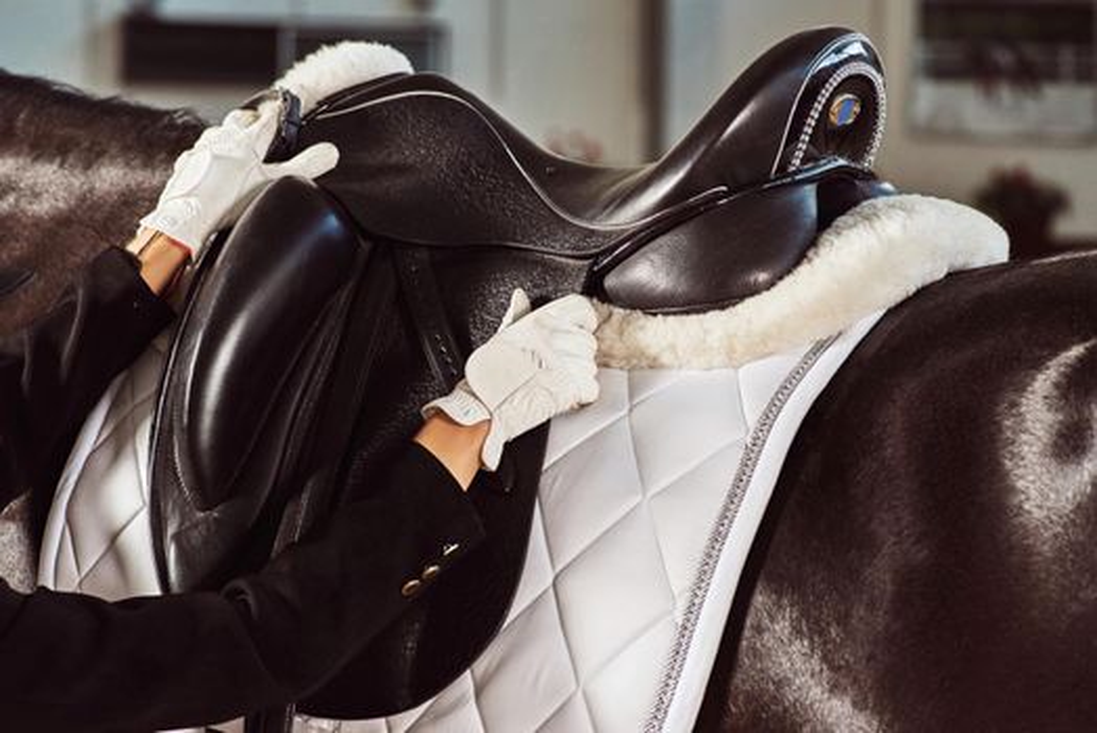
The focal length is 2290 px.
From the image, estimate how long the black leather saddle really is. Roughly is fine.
0.7 m.

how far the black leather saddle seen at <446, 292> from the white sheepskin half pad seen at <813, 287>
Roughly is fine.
0.3 m.

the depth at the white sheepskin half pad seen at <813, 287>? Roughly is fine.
1.9 m.

